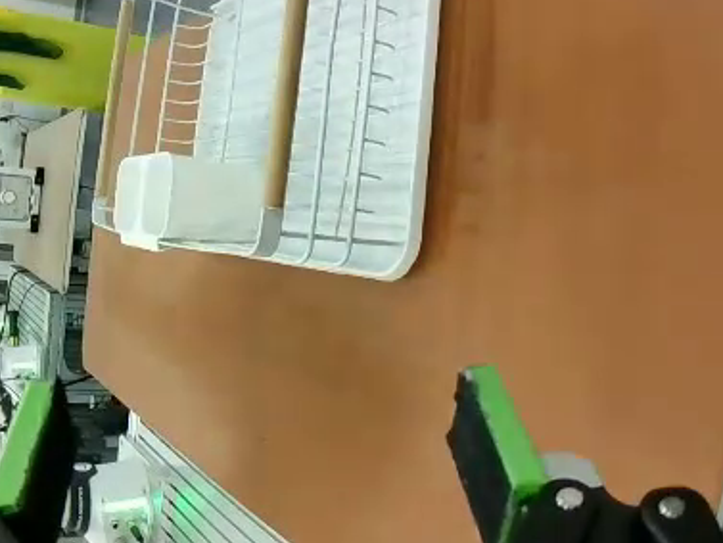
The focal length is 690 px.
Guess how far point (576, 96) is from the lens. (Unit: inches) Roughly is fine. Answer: 16 inches
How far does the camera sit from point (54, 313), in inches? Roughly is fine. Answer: 96 inches
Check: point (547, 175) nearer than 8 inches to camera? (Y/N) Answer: N
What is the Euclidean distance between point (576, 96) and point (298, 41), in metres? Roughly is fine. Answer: 0.18 metres
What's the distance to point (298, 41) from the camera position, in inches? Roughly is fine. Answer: 17 inches
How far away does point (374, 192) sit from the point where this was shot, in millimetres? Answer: 572 millimetres
